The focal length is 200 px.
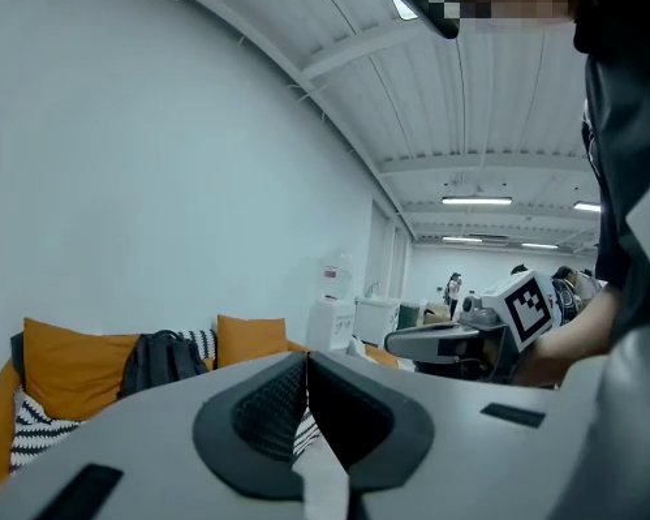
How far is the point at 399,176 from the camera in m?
2.94

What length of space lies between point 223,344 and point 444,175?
342.4 centimetres

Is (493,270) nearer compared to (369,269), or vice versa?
(369,269)

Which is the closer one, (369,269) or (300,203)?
(300,203)

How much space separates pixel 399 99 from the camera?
4.887 feet

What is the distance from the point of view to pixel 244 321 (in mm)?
1113

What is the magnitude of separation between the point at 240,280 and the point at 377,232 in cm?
287.4

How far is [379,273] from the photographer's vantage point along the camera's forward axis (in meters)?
3.79

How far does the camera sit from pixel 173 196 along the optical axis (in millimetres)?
792

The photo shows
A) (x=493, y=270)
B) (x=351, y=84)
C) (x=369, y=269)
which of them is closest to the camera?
(x=351, y=84)

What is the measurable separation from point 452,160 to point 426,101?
3.149 feet

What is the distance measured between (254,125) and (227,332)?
135.3cm

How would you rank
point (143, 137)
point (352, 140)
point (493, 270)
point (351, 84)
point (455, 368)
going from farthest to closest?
point (493, 270)
point (352, 140)
point (351, 84)
point (143, 137)
point (455, 368)

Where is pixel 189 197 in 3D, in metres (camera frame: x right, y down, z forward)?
(-0.705, -0.327, 0.863)

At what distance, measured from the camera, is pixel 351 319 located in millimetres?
1634

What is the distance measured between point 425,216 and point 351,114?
3439 mm

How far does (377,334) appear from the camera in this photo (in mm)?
2382

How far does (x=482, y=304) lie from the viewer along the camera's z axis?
0.22 m

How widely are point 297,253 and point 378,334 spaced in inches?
60.92

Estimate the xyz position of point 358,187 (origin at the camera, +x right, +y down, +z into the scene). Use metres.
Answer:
(0.452, -0.955, 2.473)

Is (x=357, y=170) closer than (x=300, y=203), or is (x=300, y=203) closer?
(x=300, y=203)

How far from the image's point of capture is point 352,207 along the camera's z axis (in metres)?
2.36

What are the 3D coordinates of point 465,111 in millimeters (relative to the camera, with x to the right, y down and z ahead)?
(1379, -1403, 1396)
